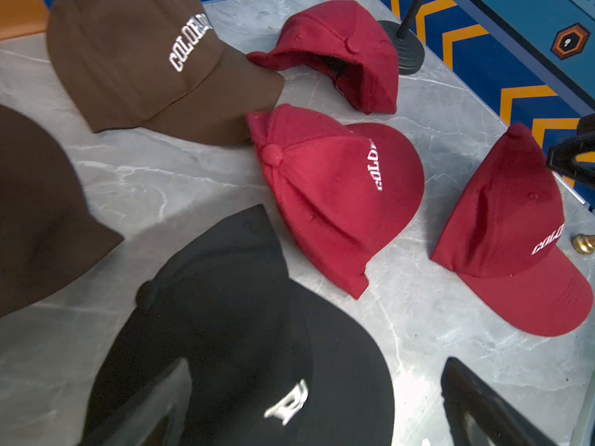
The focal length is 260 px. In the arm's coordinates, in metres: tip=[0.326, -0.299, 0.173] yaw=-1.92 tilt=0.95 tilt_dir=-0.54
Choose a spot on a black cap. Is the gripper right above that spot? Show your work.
Black cap: at (292, 394)
Going straight down, the gripper lands at: (286, 368)
Gap right in the image: about 0.006 m
Gap up in the image: about -0.015 m
Image right, in the arm's axes = (cos(yaw), sin(yaw)) = (cos(-1.92), sin(-1.92)) = (-0.342, -0.940)
Image up, in the arm's axes = (-sin(yaw), cos(yaw)) = (0.940, -0.342)
Move = gap right * image right + gap up * image up = 0.006 * (-0.342, -0.940) + (-0.015) * (0.940, -0.342) = (-0.016, -0.001) m
Target = tip + move = (0.326, -0.299) + (-0.016, -0.001) = (0.310, -0.300) m
Length of the move = sqrt((-0.016)^2 + (-0.001)^2) = 0.016 m
Lined up (within 0.02 m)? 0.016 < 0.02, so yes
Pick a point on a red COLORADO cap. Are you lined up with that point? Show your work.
Red COLORADO cap: at (497, 246)
Going straight down, the gripper lands at: (286, 368)
Gap right in the image: about 0.232 m
Gap up in the image: about 0.109 m
Image right, in the arm's axes = (cos(yaw), sin(yaw)) = (cos(-1.92), sin(-1.92)) = (-0.342, -0.940)
Image up, in the arm's axes = (-sin(yaw), cos(yaw)) = (0.940, -0.342)
Move = gap right * image right + gap up * image up = 0.232 * (-0.342, -0.940) + 0.109 * (0.940, -0.342) = (0.023, -0.255) m
Target = tip + move = (0.326, -0.299) + (0.023, -0.255) = (0.349, -0.554) m
Length of the move = sqrt(0.023^2 + (-0.255)^2) = 0.256 m
Lined up (within 0.02 m)? 0.256 >= 0.02, so no
